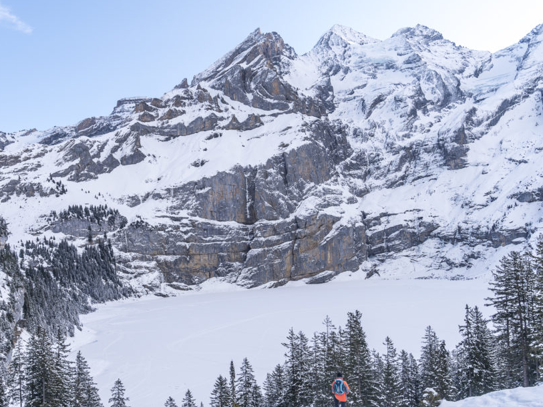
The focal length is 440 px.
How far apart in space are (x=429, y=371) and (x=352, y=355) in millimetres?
8857

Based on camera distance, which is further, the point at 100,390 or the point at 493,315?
the point at 100,390

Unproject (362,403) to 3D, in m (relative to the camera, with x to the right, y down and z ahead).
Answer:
(7.20, 16.11, 35.70)

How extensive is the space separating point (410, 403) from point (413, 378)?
261 cm

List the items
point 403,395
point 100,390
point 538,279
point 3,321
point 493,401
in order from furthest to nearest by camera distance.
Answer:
point 3,321
point 100,390
point 403,395
point 538,279
point 493,401

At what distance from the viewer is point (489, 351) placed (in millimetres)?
36454

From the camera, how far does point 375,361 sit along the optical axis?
4546cm

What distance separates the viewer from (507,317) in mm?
33966

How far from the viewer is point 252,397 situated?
38.9m

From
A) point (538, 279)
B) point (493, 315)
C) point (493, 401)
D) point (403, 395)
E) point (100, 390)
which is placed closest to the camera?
point (493, 401)

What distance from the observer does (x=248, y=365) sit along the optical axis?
128 ft

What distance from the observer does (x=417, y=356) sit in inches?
2549

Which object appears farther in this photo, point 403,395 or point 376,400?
point 403,395

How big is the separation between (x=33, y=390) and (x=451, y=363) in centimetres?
3997

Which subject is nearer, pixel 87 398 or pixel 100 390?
pixel 87 398

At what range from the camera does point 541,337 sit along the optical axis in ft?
92.7

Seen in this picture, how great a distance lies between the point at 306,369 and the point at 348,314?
23.4 ft

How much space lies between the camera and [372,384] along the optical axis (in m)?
36.3

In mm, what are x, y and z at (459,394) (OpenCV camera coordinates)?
(16963, 17446, 41248)

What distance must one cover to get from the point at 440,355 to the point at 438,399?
2125 cm

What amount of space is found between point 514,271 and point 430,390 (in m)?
22.1

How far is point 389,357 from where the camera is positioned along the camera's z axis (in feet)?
143

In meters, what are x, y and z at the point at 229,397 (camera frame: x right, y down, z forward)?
(-3.60, 16.40, 36.37)
